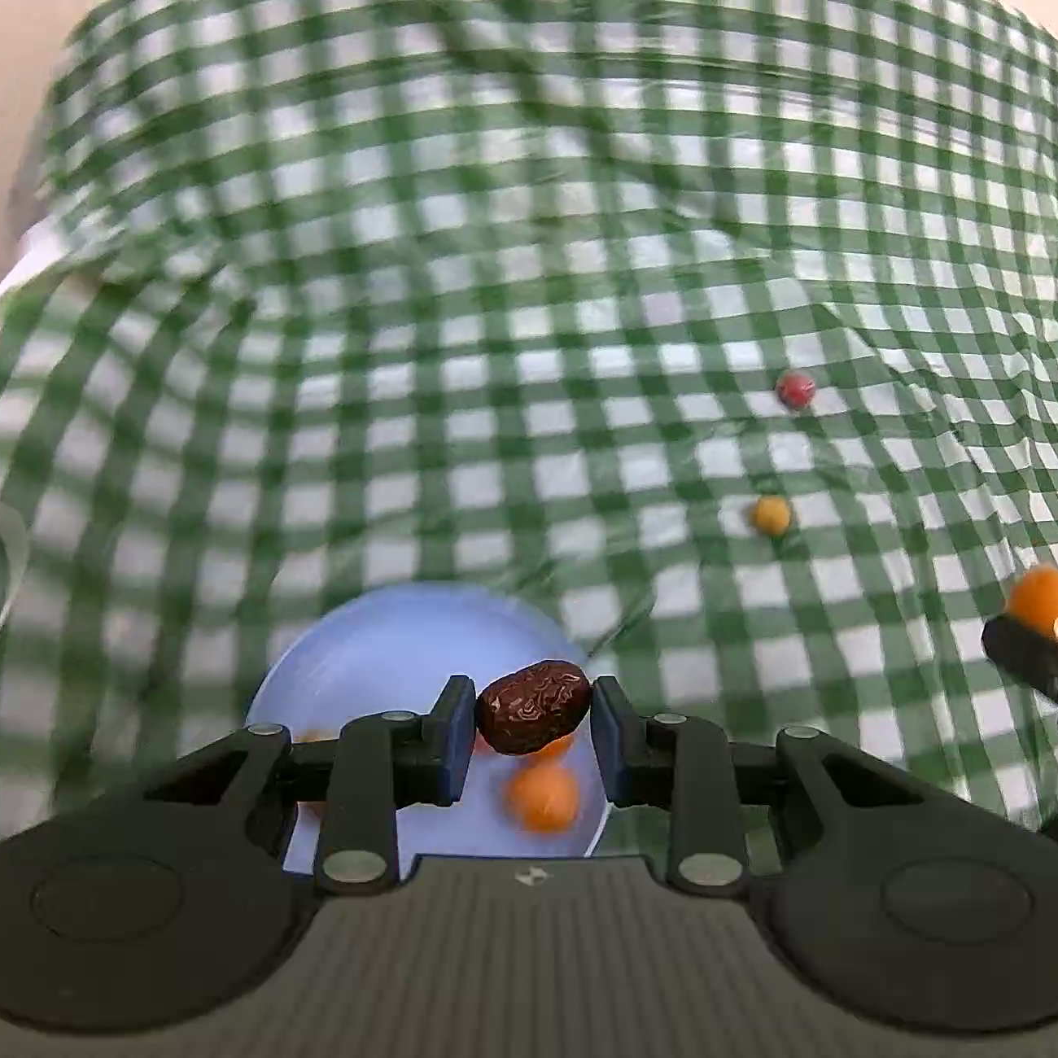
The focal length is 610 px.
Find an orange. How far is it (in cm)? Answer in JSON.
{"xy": [543, 795], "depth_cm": 27.6}
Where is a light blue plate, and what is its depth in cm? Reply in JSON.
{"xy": [384, 652], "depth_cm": 34.2}
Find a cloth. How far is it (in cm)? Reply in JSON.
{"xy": [448, 288], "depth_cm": 50.6}
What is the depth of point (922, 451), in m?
0.447
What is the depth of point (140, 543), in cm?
32.8
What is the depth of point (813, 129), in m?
0.461
